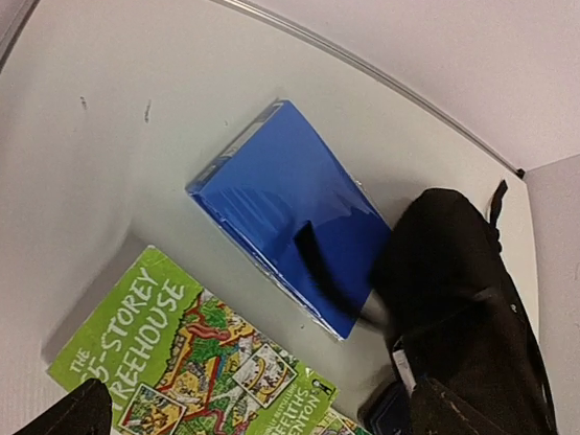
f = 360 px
1. Is the surface at (91,163) more remote from the camera than the surface at (566,257)? (Y/N)
N
2. camera to the surface at (321,170) distance pls
Answer in inches. Roughly is fine. Say it as you would aloud.
Sixteen inches
3. From the viewpoint of this shot, is the surface at (122,48) under 8.9 inches away? (Y/N)
N
